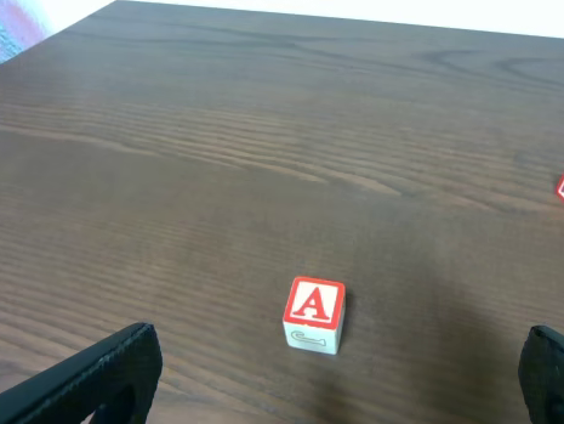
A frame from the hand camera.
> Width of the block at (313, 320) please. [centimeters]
For the block at (313, 320), the width is 3.2cm.
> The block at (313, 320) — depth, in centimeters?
The block at (313, 320) appears at a camera distance of 21.2cm.
